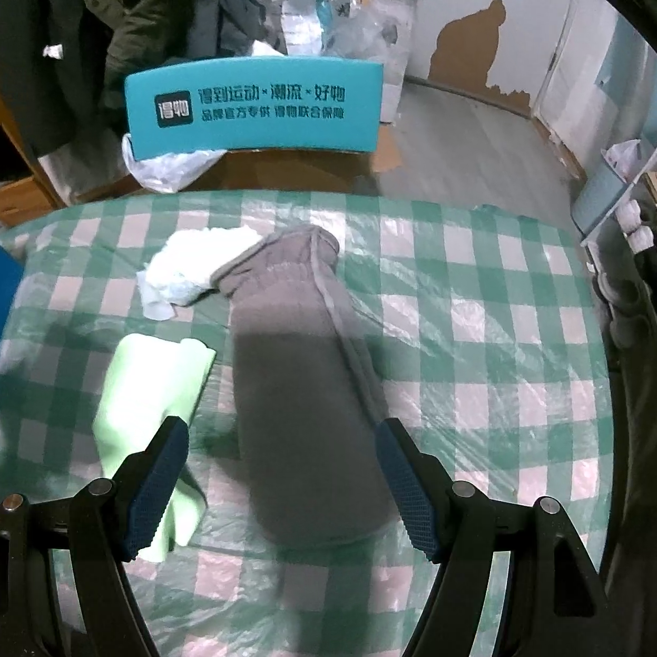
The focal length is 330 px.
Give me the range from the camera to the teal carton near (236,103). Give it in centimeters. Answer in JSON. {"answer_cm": 33.3}
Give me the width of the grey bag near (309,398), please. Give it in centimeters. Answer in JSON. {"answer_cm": 9.2}
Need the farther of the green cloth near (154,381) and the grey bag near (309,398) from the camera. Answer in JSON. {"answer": "green cloth"}
